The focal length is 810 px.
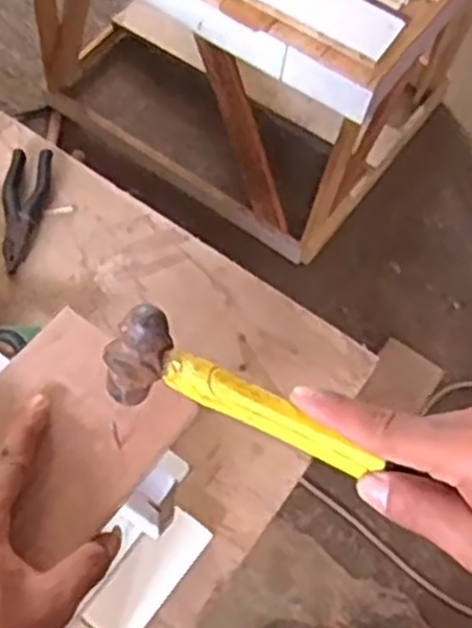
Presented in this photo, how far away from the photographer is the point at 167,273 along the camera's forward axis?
857 mm

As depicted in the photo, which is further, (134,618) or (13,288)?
(13,288)

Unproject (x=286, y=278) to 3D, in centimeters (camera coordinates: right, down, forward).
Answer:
(11.3, -8.2, 183.1)

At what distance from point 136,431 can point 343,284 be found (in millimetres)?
1352

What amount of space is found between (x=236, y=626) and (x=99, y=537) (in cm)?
108.2

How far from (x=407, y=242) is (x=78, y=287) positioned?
3.686ft

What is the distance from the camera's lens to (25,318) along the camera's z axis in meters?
0.829

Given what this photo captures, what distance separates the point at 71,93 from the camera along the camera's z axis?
6.159ft

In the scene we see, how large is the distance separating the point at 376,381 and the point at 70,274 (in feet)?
3.002

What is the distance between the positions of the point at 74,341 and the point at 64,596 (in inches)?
6.16

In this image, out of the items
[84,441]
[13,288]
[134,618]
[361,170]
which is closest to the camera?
[84,441]

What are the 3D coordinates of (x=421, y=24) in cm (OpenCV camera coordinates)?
(29.9, -46.8, 130.0)

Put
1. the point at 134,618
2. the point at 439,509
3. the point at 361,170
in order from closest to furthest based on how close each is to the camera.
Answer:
the point at 439,509 < the point at 134,618 < the point at 361,170

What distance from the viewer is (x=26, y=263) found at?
0.848 meters

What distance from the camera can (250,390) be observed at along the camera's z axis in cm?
38.3

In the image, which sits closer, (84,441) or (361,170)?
(84,441)

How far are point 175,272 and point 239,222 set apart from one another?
0.988 meters

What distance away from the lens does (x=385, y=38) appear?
1299 mm

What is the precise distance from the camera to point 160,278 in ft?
2.801

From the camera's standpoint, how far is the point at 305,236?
177.3 cm

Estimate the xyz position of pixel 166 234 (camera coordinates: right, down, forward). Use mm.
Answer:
(-75, -87, 876)

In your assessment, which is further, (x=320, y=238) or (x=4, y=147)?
(x=320, y=238)

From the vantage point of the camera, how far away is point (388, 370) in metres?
1.664
